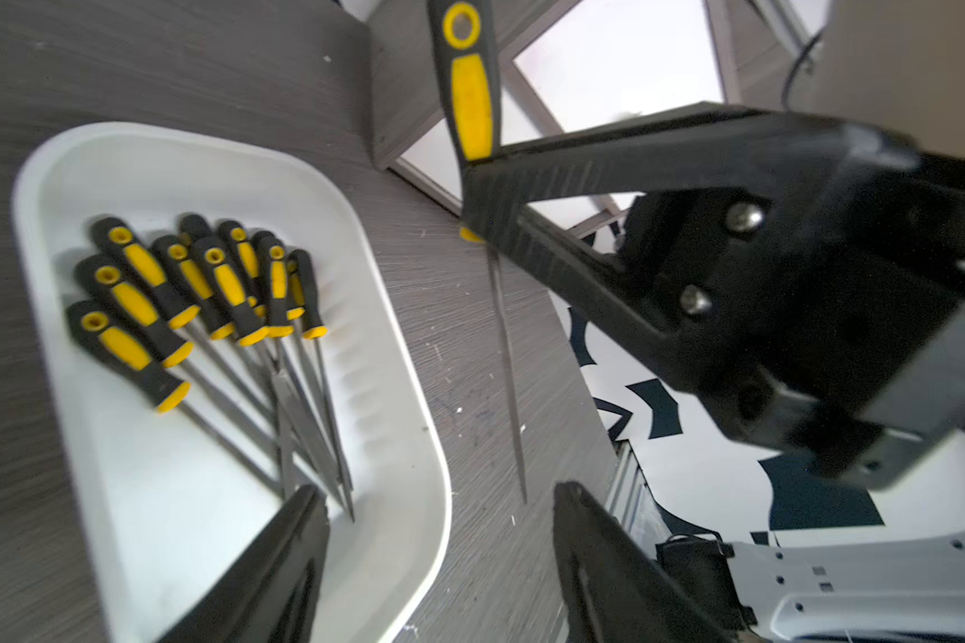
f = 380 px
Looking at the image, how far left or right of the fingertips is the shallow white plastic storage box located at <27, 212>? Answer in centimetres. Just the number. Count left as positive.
+14.3
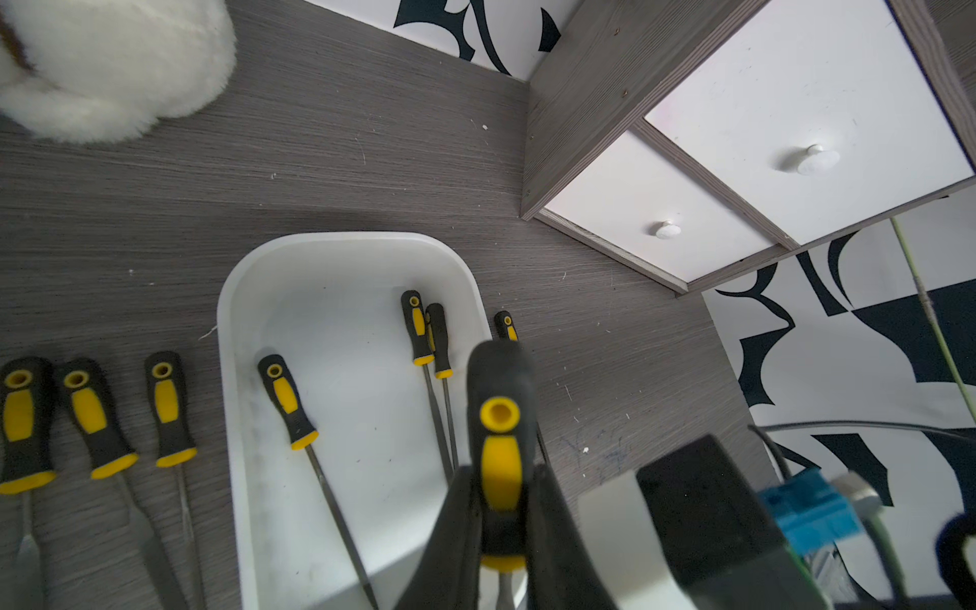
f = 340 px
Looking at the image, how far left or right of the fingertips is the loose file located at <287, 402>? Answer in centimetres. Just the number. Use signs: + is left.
+13.7
